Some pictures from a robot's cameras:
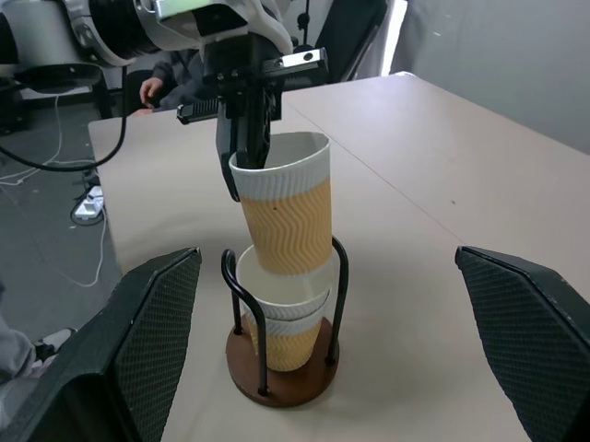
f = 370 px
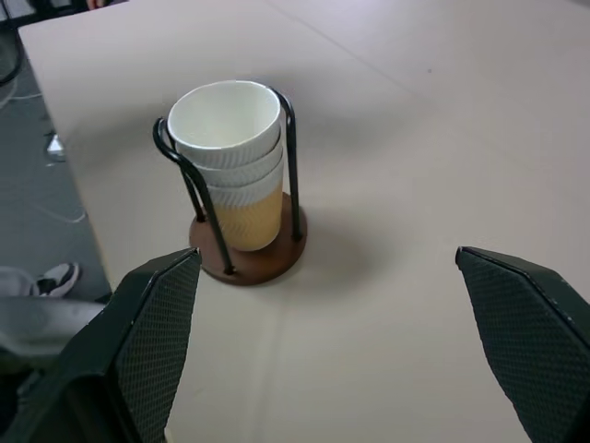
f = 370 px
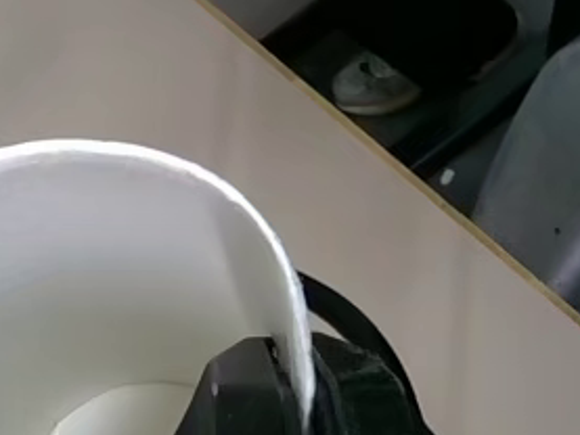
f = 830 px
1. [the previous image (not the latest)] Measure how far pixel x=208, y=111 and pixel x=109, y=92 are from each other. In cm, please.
30.4
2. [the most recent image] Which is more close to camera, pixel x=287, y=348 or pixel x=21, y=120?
pixel x=287, y=348
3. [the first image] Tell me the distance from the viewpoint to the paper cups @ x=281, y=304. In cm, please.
23.5
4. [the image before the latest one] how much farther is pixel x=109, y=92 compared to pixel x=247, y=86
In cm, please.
22.8
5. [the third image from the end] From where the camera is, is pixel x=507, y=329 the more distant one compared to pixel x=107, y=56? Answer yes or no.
No.
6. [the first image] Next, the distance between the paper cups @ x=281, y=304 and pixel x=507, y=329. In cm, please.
16.7
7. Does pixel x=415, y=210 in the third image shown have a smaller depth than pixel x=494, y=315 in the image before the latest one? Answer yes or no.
No.
